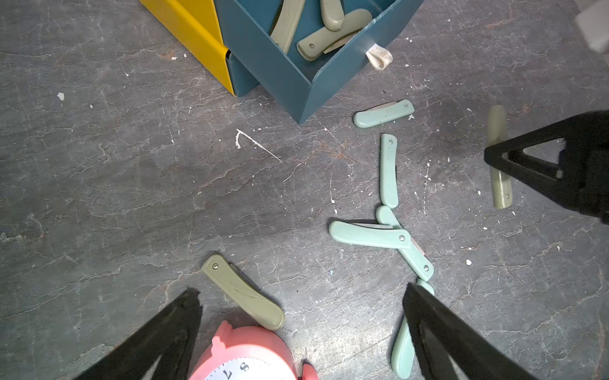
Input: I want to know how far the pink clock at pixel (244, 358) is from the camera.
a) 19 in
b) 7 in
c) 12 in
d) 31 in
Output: b) 7 in
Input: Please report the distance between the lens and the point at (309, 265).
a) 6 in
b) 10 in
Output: b) 10 in
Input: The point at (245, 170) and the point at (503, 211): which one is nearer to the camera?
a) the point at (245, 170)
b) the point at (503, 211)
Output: a) the point at (245, 170)
